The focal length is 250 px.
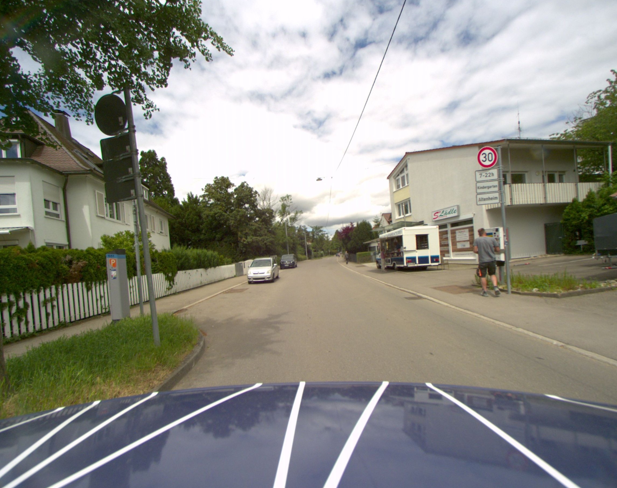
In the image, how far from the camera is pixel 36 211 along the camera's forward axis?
11.1m

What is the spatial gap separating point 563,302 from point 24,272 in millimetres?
12799

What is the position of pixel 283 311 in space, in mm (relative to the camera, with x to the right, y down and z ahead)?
(-783, 2120, 7613)

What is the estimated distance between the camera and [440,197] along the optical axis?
1940 centimetres

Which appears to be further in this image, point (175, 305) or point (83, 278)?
point (175, 305)

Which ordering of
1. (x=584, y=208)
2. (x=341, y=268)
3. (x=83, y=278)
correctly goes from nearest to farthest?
(x=83, y=278) < (x=584, y=208) < (x=341, y=268)

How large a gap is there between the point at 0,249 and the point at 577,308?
20.5 m

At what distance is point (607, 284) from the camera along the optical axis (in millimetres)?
7697

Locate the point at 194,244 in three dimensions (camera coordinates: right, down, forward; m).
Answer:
(-13.23, 0.02, 28.45)

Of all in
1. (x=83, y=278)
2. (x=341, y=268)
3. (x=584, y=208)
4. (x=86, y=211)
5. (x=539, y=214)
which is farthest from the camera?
(x=341, y=268)

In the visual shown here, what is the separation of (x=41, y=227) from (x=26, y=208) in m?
0.92

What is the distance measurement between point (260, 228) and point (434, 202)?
701 inches

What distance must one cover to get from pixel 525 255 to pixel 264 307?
17853 mm

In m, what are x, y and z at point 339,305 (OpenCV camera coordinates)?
(1.06, 2.06, 8.19)

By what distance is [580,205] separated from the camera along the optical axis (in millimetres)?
15229

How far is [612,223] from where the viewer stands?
990 centimetres

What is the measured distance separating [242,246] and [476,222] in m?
22.0

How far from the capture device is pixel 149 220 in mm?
20735

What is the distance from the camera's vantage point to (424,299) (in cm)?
813

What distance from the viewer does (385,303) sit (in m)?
8.21

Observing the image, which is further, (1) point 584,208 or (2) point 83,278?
(1) point 584,208

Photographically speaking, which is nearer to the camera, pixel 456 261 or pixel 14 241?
pixel 14 241

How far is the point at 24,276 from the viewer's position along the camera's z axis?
17.8 feet
